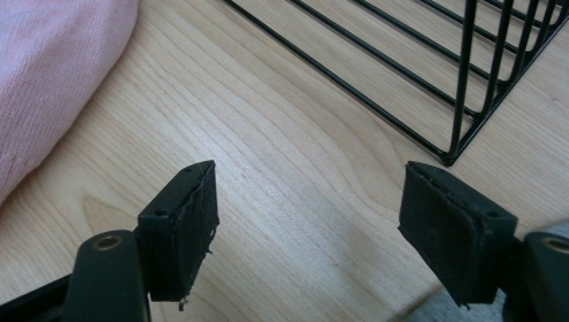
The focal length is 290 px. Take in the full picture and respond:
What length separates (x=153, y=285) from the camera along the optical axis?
0.221 feet

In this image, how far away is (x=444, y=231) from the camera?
7.6 cm

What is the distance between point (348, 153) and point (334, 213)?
0.033 meters

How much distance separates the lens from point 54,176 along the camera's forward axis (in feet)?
0.476

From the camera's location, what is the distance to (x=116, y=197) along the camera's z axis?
0.141 meters

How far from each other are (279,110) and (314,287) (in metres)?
0.092

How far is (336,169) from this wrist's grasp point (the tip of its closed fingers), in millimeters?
40

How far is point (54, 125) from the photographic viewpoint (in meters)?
0.148

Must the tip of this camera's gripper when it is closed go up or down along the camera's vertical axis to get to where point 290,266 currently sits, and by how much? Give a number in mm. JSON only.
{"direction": "down", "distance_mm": 40}

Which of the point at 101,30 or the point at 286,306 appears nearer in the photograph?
the point at 286,306

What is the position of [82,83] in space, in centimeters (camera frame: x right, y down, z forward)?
(-11.1, -4.2, 15.9)

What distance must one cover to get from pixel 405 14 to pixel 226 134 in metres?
0.146

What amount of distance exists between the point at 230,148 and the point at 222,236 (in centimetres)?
4.6

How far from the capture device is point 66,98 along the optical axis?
15.2 cm

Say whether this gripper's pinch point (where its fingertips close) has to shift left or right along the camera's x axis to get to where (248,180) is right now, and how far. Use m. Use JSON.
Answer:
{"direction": "left", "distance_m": 0.026}

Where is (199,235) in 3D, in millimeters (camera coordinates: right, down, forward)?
(-23, 21, 81)

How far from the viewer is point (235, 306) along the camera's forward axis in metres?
0.122

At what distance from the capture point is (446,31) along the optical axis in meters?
0.187

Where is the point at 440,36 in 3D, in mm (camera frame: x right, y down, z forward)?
(101, -79, 186)

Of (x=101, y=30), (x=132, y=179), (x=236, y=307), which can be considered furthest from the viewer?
(x=101, y=30)

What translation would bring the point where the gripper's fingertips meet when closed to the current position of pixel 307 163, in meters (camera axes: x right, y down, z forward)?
(0.003, -0.005, 0.037)

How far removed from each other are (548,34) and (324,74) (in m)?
0.150

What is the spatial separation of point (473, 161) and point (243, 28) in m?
0.156

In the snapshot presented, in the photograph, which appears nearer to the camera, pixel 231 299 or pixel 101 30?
pixel 231 299

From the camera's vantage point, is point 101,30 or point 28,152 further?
point 101,30

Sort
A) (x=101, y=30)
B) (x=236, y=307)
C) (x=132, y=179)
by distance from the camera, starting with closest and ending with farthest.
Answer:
1. (x=236, y=307)
2. (x=132, y=179)
3. (x=101, y=30)

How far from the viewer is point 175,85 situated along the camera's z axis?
6.68 inches
